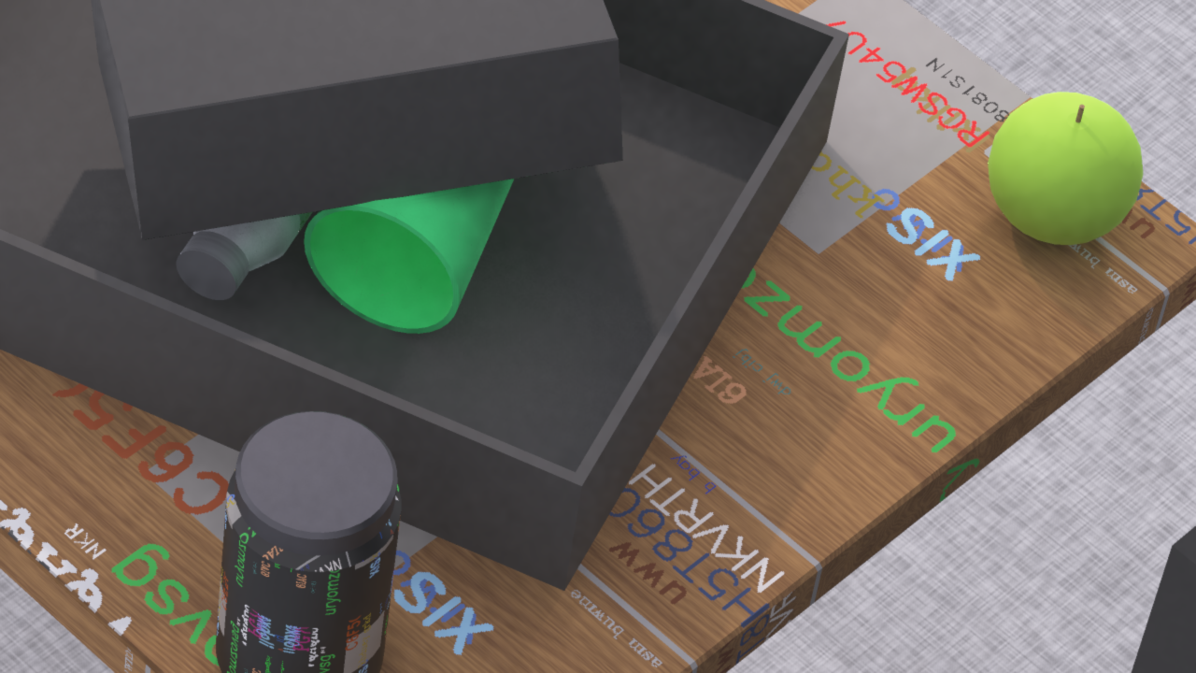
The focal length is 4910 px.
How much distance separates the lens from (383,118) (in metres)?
2.140

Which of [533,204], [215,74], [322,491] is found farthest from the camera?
[533,204]

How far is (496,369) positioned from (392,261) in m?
0.073

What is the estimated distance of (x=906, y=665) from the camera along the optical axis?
3.118 m

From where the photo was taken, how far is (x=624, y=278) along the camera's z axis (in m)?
2.253

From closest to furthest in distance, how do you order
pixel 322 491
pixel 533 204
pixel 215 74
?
1. pixel 322 491
2. pixel 215 74
3. pixel 533 204

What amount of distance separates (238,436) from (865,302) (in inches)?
12.00

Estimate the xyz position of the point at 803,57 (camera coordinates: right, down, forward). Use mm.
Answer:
(95, -130, 2282)

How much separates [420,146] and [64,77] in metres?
0.225

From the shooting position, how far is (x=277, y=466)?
200.3 cm

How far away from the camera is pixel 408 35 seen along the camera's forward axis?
2.148 meters

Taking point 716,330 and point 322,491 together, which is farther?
point 716,330

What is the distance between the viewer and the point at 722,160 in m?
2.306

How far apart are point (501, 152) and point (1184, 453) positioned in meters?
1.179

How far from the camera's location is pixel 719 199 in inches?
90.15

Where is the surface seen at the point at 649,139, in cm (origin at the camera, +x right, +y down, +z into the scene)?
(2.4, -9.2, 230.9)

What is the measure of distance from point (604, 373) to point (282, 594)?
26.0 cm

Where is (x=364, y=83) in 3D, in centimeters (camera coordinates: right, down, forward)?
(-10.1, -10.9, 212.6)

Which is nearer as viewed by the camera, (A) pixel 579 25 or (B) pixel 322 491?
(B) pixel 322 491

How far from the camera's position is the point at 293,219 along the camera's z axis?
2214 millimetres

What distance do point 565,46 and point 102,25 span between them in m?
0.210

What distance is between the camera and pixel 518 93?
2.148m
